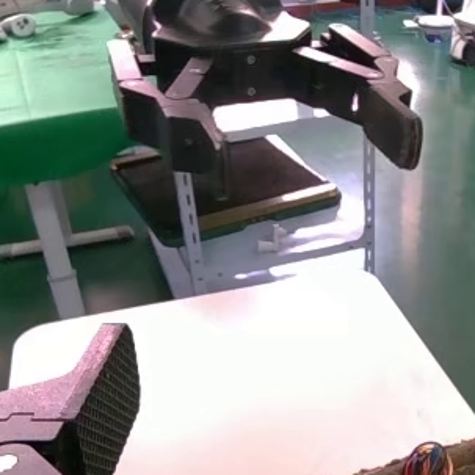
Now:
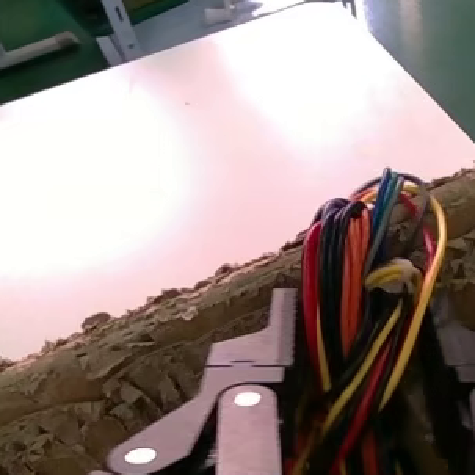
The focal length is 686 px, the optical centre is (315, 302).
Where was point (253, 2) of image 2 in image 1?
[295, 238]
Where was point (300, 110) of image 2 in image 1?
[339, 348]
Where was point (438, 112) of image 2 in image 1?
[435, 365]
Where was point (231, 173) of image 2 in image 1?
[289, 387]
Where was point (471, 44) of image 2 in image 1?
[461, 287]
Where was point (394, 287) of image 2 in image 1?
out of view
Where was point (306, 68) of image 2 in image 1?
[345, 317]
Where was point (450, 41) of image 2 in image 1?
[445, 282]
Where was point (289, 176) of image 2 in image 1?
[330, 395]
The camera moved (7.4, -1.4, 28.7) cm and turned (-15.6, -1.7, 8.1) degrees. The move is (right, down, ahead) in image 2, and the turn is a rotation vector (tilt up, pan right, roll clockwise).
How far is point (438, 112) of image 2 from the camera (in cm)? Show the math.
In image 1: (435, 365)
Lens distortion: small
Without the rotation = (435, 365) rotated by (15.6, 1.7, -8.1) degrees = (453, 158)
Disparity in y = 158 - 112 = 46 px
Pixels from centre = 158 - 302 = -144 px
Depth = (focal length · move down - pixels from centre · move ahead) / disparity = (686 · (-1.4) - (-144) · 28.7) / 46 = (-960.4 - (-4132.8)) / 46 = 3172.4 / 46 = 69.0 cm
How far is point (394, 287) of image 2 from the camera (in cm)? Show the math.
In image 1: out of view, so can't triangulate
Depth ≈ 13.9 cm
